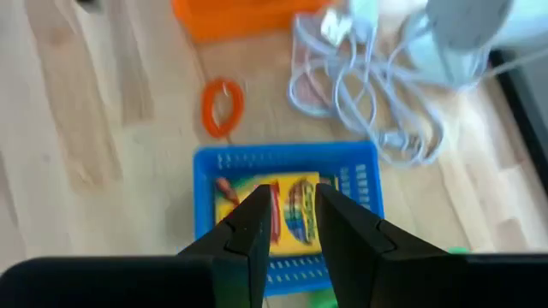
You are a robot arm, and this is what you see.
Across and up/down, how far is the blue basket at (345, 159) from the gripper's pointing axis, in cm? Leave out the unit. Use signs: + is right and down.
(5.5, 4.1)
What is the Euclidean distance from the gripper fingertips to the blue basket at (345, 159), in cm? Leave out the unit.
15.9
